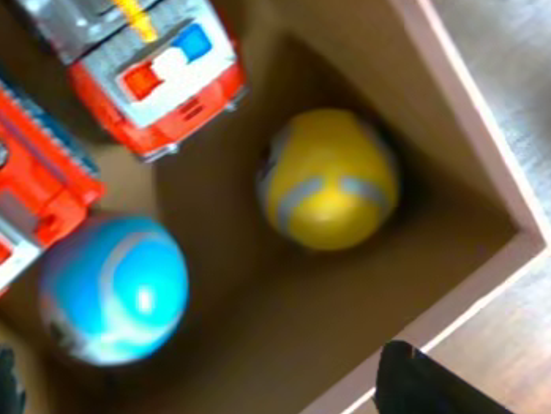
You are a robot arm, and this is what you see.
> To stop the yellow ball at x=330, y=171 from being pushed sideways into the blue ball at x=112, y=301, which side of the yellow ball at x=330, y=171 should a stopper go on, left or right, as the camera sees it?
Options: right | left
left
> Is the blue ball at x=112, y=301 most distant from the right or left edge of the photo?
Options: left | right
right
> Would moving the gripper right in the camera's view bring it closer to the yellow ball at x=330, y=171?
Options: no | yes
yes
